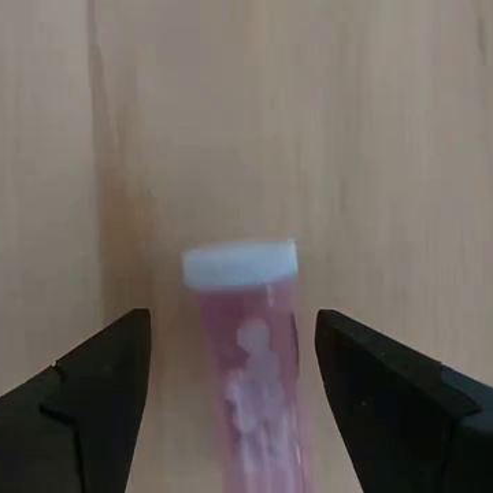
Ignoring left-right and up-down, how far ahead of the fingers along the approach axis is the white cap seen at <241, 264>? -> 0.7 centimeters
